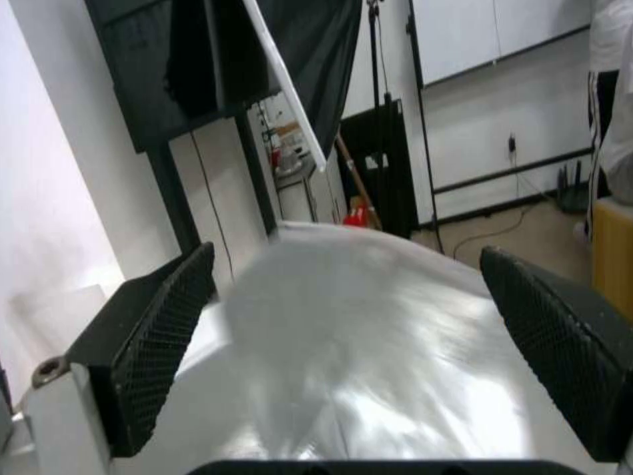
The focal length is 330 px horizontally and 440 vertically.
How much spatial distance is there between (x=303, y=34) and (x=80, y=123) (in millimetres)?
633

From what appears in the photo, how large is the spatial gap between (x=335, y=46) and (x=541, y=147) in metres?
2.112

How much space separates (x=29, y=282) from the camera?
78.3 centimetres

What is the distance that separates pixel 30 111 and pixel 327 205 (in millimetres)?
1594

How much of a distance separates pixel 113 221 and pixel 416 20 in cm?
194.2

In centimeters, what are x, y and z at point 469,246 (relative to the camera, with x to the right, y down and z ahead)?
(111.2, 5.0, 232.6)

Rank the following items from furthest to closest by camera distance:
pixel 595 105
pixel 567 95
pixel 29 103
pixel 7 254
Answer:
pixel 567 95
pixel 595 105
pixel 7 254
pixel 29 103

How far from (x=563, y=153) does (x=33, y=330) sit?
3062 millimetres

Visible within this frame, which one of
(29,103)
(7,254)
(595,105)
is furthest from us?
(595,105)

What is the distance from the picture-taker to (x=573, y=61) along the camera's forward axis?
7.120ft

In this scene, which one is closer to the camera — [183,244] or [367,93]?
[183,244]

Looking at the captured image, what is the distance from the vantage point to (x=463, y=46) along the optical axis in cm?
200.5

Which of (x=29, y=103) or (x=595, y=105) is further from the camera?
(x=595, y=105)

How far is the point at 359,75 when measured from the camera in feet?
7.825

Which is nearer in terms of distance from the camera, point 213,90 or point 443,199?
point 213,90

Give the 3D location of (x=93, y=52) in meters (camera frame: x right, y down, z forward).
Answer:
(-0.515, -0.320, 0.740)

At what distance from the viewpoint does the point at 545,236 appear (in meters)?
2.138

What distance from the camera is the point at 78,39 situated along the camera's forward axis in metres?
0.715

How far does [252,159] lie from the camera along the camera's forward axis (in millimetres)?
1265

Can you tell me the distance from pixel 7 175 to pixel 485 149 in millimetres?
2687

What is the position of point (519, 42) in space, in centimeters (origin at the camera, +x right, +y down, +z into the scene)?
(124.0, -89.6, 195.1)

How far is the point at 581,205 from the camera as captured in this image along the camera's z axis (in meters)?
2.235

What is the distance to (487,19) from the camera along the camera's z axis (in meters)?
1.933
